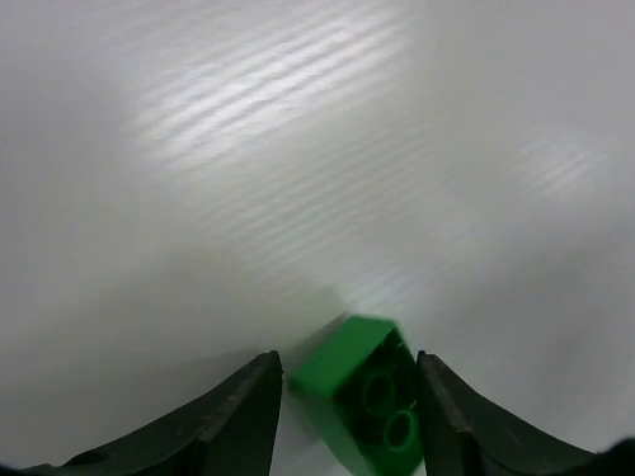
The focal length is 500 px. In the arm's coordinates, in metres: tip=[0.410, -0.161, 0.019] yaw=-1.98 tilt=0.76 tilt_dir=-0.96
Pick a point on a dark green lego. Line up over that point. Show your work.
Dark green lego: at (353, 386)
Where the gripper would land: (345, 365)
Error right in the image ~ -0.002 m
Error up in the image ~ -0.002 m
Image right, in the arm's axes = (cos(yaw), sin(yaw)) = (cos(-1.98), sin(-1.98)) = (-0.398, -0.917)
Image up, in the arm's axes = (-sin(yaw), cos(yaw)) = (0.917, -0.398)
Move = error right * image right + error up * image up = -0.002 * (-0.398, -0.917) + (-0.002) * (0.917, -0.398) = (-0.001, 0.003) m
Goal = tip + move = (0.410, -0.161) + (-0.001, 0.003) = (0.409, -0.158) m
Distance to move = sqrt((-0.001)**2 + 0.003**2) = 0.003 m
Lined up to begin with (within 0.02 m)? 0.003 < 0.02, so yes
